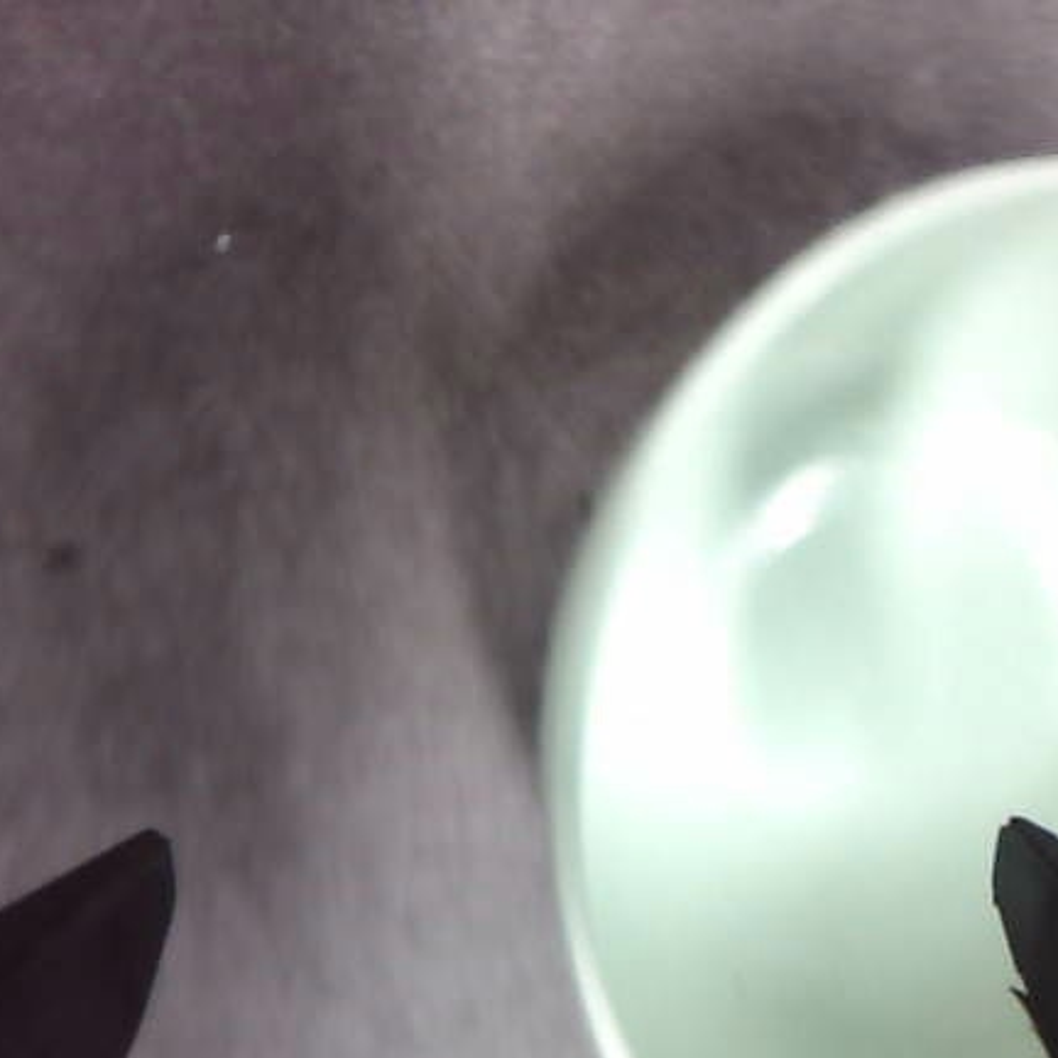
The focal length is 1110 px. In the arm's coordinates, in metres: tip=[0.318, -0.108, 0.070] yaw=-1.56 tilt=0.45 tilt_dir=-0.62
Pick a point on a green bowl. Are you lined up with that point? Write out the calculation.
Green bowl: at (975, 540)
Where the gripper would land: (597, 855)
Gap right in the image ≈ 0.079 m
Gap up in the image ≈ 0.038 m
Image right, in the arm's axes = (cos(yaw), sin(yaw)) = (cos(-1.56), sin(-1.56)) = (0.011, -1.000)
Image up, in the arm's axes = (-sin(yaw), cos(yaw)) = (1.000, 0.011)
Move = gap right × image right + gap up × image up = 0.079 × (0.011, -1.000) + 0.038 × (1.000, 0.011) = (0.039, -0.079) m
Target = tip + move = (0.318, -0.108) + (0.039, -0.079) = (0.357, -0.187) m
Length of the move = √(0.039² + (-0.079)²) = 0.088 m
Lined up (within 0.02 m)? 0.088 ≥ 0.02, so no
